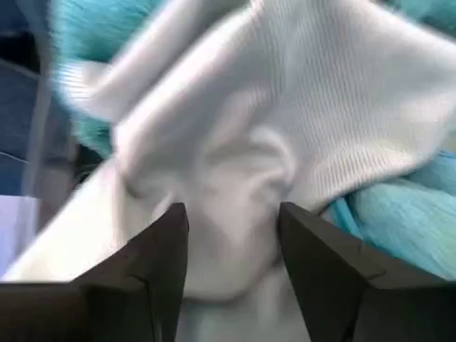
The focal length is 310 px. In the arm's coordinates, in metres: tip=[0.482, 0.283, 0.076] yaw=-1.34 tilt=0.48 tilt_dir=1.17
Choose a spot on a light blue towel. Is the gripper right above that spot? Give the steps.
Light blue towel: pixel (398, 205)
Going straight down, the gripper lands at: (240, 217)
Gap right in the image ≈ 0.055 m
Gap up in the image ≈ 0.007 m
Image right, in the arm's axes = (cos(yaw), sin(yaw)) = (cos(-1.34), sin(-1.34)) = (0.229, -0.973)
Image up, in the arm's axes = (-sin(yaw), cos(yaw)) = (0.973, 0.229)
Move = gap right * image right + gap up * image up = 0.055 * (0.229, -0.973) + 0.007 * (0.973, 0.229) = (0.019, -0.052) m
Goal = tip + move = (0.482, 0.283) + (0.019, -0.052) = (0.501, 0.231) m
Length of the move = sqrt(0.019^2 + (-0.052)^2) = 0.055 m
Lined up (within 0.02 m)? 0.055 >= 0.02, so no
